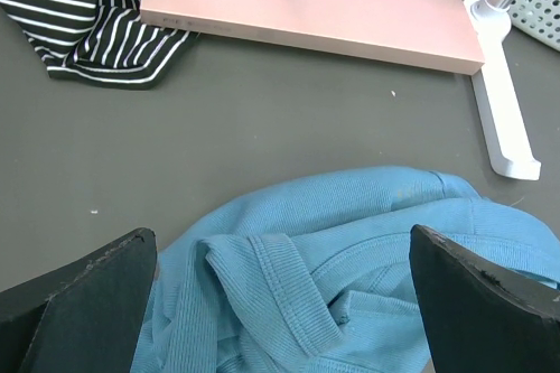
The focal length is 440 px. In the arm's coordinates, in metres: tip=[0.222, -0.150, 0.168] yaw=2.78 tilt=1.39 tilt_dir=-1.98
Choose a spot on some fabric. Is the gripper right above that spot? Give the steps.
Fabric: at (283, 330)
Going straight down, the gripper lands at: (252, 281)
Offset right in the image ≈ 0.015 m
Offset up in the image ≈ -0.019 m
Image right, in the arm's axes = (cos(yaw), sin(yaw)) = (cos(2.78), sin(2.78)) = (-0.935, 0.354)
Image up, in the arm's axes = (-sin(yaw), cos(yaw)) = (-0.354, -0.935)
Move = offset right × image right + offset up × image up = 0.015 × (-0.935, 0.354) + (-0.019) × (-0.354, -0.935) = (-0.007, 0.023) m
Target = tip + move = (0.222, -0.150) + (-0.007, 0.023) = (0.215, -0.127) m
Length of the move = √((-0.007)² + 0.023²) = 0.024 m
Lined up (within 0.02 m)? 0.024 ≥ 0.02, so no
